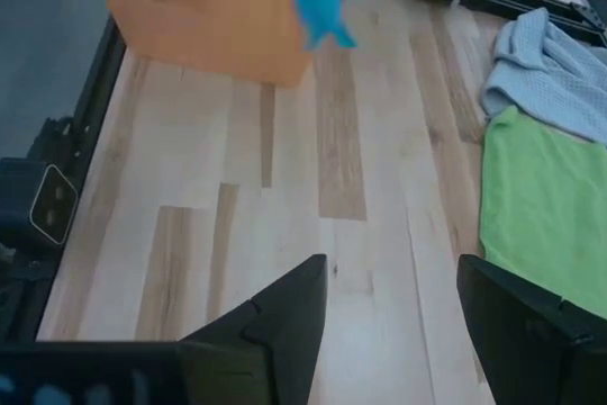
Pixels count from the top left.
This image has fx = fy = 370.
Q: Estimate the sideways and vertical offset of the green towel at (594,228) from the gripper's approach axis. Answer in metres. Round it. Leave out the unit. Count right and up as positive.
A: 0.27, -0.12
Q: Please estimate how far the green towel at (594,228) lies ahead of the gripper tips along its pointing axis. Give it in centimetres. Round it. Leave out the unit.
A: 31
